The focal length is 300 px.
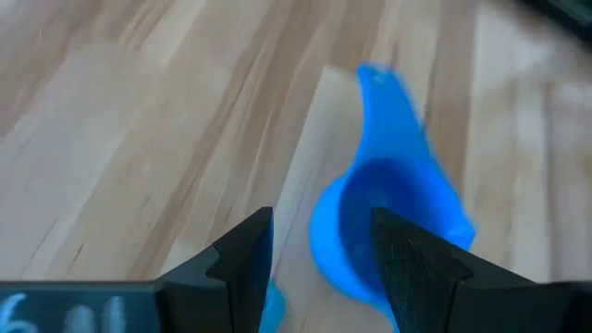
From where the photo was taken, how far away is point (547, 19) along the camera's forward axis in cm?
34.2

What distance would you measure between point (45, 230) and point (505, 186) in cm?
30.2

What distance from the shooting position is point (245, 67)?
191 millimetres

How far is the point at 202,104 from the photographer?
174 millimetres

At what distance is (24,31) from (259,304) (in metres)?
0.182

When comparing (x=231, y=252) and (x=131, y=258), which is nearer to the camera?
(x=231, y=252)

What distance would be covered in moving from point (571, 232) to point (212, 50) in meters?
0.320

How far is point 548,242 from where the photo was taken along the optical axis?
24.0 centimetres

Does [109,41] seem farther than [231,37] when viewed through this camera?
No

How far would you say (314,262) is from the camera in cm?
17.1

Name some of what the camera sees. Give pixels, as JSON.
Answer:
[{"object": "blue cup", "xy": [357, 215]}]

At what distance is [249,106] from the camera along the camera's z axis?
0.604ft

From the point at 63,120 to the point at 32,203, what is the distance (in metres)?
0.042

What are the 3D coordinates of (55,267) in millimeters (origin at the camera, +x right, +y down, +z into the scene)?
(-107, 43, 130)

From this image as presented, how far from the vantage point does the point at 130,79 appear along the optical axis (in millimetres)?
164

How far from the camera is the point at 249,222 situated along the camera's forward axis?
0.090 meters

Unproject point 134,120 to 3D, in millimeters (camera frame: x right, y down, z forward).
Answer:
(-87, -26, 159)
